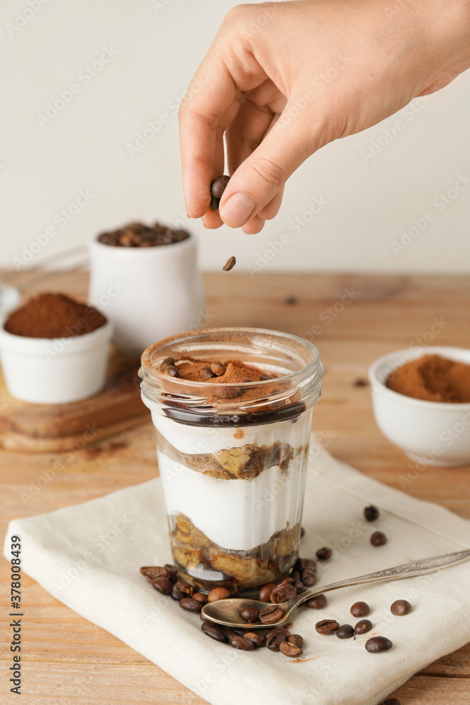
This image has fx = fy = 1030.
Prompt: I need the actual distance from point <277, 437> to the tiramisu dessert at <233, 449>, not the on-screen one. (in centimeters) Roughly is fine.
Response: 2cm

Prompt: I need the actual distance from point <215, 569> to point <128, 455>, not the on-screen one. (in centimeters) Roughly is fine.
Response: 17cm

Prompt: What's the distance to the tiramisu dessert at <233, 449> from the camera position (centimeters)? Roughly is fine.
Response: 46cm

